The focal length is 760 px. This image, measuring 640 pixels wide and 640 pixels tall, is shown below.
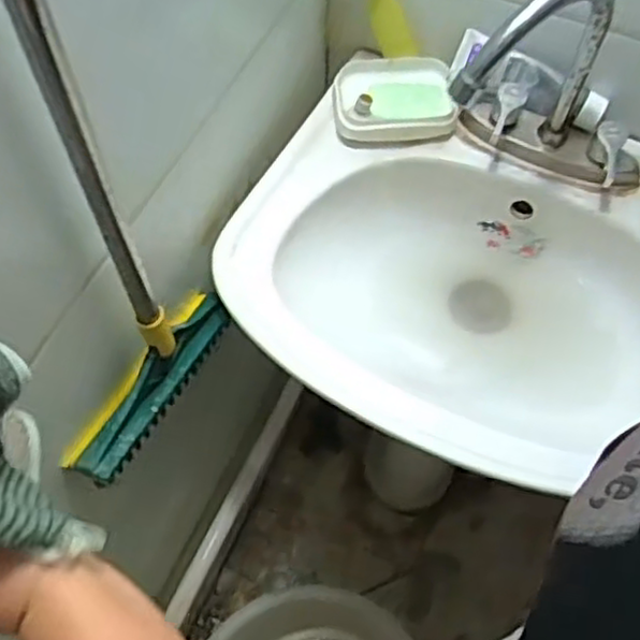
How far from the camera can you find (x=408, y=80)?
2.470 ft

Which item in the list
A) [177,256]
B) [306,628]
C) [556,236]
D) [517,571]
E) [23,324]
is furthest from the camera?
[517,571]

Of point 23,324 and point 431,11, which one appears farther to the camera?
point 431,11

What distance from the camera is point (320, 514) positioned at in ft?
4.266

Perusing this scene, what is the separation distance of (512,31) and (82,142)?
308mm

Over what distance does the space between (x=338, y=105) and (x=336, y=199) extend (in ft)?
0.292

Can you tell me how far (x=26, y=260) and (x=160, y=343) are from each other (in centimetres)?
16.3

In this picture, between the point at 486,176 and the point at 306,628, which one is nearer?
the point at 486,176

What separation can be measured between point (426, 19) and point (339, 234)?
22.1cm

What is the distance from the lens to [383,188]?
29.61 inches

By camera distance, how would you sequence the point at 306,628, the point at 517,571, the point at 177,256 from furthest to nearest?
1. the point at 517,571
2. the point at 306,628
3. the point at 177,256

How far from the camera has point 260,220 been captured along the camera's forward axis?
71.7 cm

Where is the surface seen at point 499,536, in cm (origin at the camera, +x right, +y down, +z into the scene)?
(31.1, 37.4, 129.9)

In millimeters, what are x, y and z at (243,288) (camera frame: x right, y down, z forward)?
(-68, -28, 680)

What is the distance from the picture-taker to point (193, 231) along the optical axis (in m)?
0.700

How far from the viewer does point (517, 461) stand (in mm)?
612

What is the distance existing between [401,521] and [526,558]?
227 mm

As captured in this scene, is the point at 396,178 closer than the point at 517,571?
Yes

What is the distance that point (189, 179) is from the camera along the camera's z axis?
2.256 ft

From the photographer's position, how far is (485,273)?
0.798 m

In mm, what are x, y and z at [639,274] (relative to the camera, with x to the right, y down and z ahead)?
(303, -43, 715)

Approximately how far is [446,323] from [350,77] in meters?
0.259

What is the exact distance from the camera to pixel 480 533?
1299 mm
